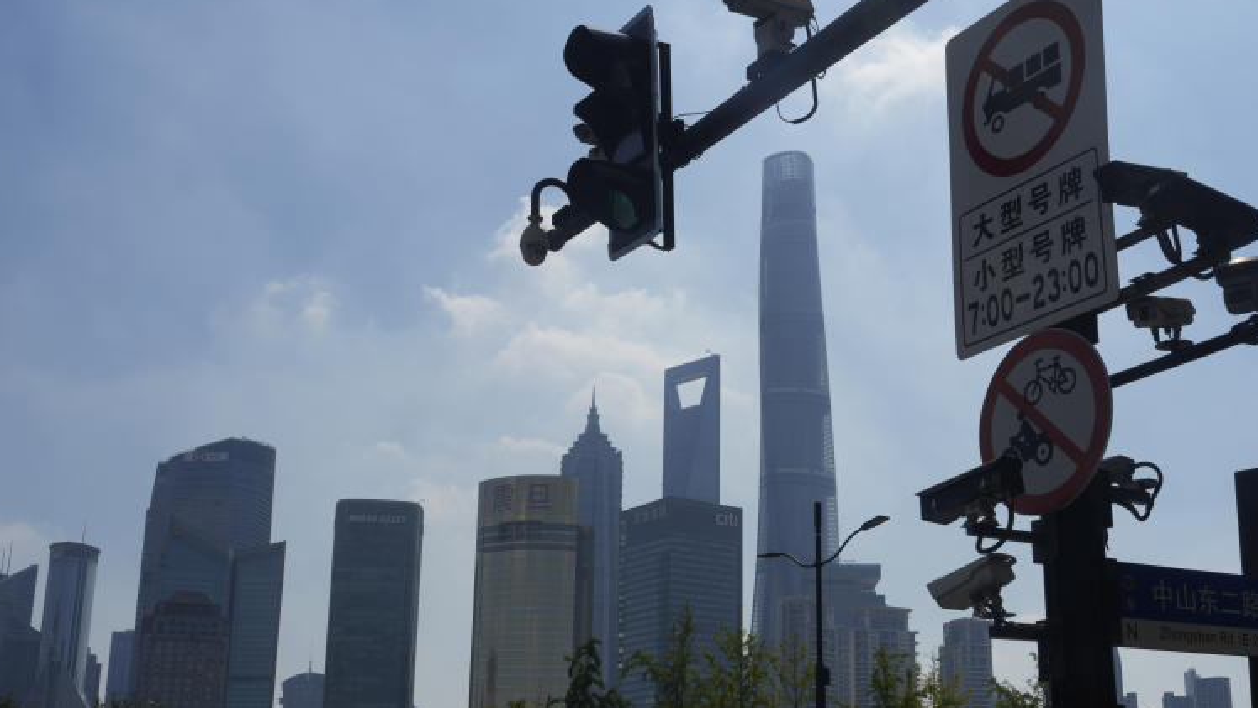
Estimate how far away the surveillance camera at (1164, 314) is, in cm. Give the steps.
Edge pixels: (1126, 312), (1195, 312)
Real span ≈ 28.7 cm
Apparent span = 1195 - 1126 = 69 px
Focal length ≈ 1350 px
Distance = focal length × real span / apparent span = 1350 × 28.7 / 69 = 561.5 cm
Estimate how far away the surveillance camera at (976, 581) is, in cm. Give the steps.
Edge pixels: (928, 583), (1011, 583)
Real span ≈ 33.0 cm
Apparent span = 1011 - 928 = 83 px
Distance = focal length × real span / apparent span = 1350 × 33.0 / 83 = 536.7 cm
